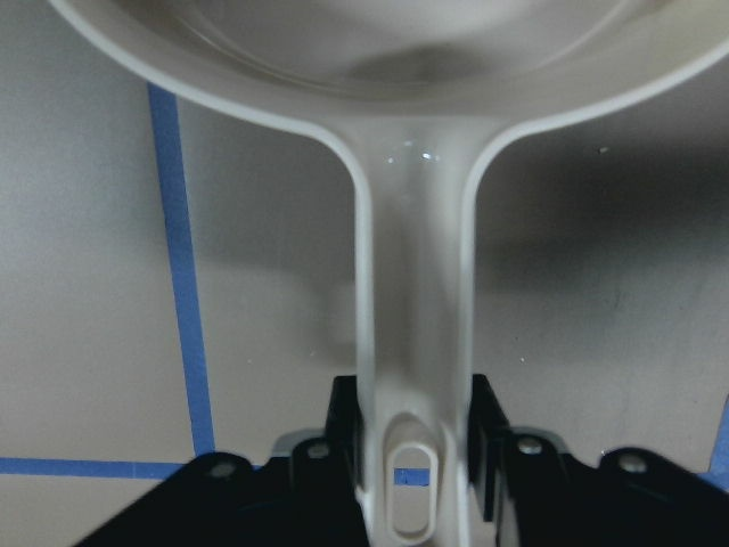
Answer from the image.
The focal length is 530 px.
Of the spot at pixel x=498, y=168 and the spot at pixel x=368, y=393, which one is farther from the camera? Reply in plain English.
Of the spot at pixel x=368, y=393 and the spot at pixel x=498, y=168, the more distant from the viewpoint is the spot at pixel x=498, y=168.

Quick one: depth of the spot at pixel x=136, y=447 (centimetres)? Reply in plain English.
Along the camera's viewing axis, the spot at pixel x=136, y=447 is 24.4 centimeters out.

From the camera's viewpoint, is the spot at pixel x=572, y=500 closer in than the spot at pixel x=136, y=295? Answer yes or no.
Yes.

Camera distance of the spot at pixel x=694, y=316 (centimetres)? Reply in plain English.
The camera depth at the spot at pixel x=694, y=316 is 21.8 centimeters.

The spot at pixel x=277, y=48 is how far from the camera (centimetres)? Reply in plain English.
The spot at pixel x=277, y=48 lies at roughly 17.9 centimeters from the camera.

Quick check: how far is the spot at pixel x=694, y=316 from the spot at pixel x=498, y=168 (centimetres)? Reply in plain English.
distance from the spot at pixel x=694, y=316 to the spot at pixel x=498, y=168 is roughly 10.4 centimeters

